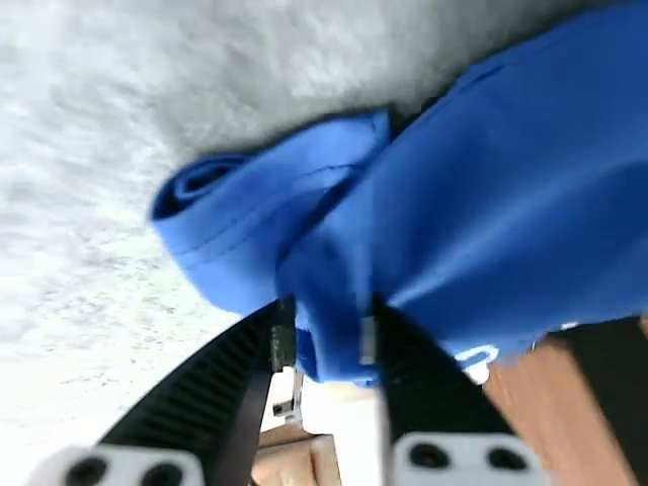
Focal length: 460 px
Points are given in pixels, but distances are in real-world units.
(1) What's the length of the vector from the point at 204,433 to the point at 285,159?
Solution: 7.1 cm
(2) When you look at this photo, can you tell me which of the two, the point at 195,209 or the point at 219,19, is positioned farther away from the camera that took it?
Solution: the point at 195,209
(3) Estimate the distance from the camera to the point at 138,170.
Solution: 12.7 cm
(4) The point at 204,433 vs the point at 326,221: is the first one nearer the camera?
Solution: yep
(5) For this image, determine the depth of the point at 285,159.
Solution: 12.4 cm
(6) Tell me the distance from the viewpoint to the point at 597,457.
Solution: 29.8 cm
